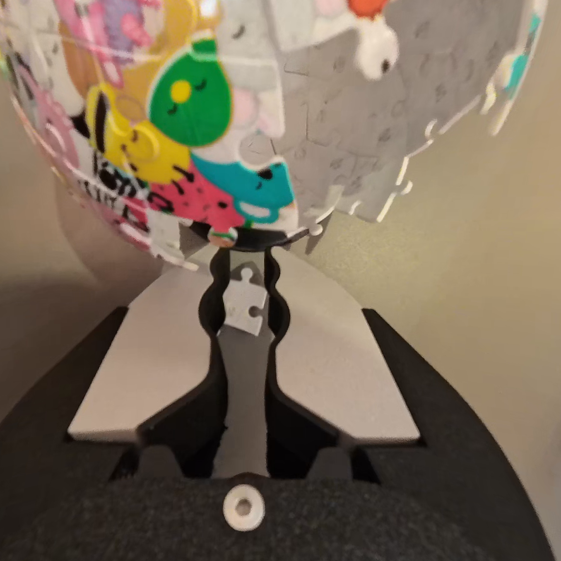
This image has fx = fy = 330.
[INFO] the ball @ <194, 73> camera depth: 44 mm
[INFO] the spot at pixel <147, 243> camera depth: 75 mm
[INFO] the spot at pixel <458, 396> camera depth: 75 mm
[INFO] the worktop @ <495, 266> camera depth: 179 mm
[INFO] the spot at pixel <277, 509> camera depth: 50 mm
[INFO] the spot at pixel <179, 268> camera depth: 107 mm
